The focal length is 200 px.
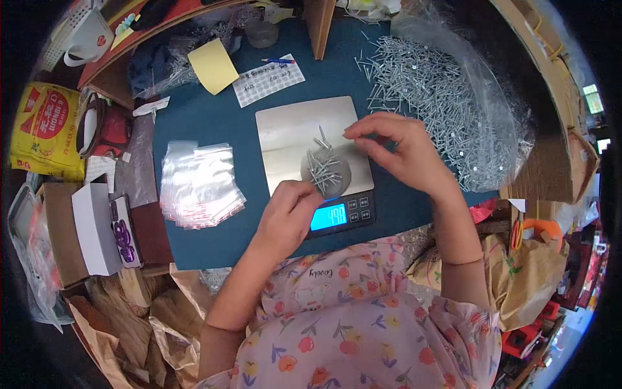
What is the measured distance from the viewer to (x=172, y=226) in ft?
1.010

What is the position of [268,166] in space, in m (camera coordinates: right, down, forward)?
(-0.063, -0.040, 0.290)

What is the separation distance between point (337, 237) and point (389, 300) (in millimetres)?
140

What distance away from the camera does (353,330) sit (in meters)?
0.205

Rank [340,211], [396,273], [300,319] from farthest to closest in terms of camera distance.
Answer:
[396,273] > [340,211] > [300,319]

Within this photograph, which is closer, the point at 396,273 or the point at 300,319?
the point at 300,319

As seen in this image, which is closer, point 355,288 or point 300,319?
point 300,319

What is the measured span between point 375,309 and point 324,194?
0.586 feet

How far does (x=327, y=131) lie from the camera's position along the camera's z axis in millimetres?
294

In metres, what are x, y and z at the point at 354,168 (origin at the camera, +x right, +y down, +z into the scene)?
(0.066, -0.038, 0.300)

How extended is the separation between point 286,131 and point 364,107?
0.508 ft

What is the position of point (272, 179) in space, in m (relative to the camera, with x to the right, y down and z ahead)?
(-0.058, -0.020, 0.291)

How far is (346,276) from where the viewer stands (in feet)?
1.082

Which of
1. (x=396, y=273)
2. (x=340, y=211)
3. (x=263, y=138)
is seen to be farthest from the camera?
(x=396, y=273)

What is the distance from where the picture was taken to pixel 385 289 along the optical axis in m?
0.309

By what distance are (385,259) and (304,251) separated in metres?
0.167

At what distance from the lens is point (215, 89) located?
0.298 metres

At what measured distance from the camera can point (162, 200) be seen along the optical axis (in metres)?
0.304

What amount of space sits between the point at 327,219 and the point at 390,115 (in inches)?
7.48

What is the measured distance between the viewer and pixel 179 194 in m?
0.305

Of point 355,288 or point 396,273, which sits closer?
point 355,288

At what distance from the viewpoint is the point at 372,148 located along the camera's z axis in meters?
0.214

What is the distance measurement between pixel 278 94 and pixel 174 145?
8.65 inches
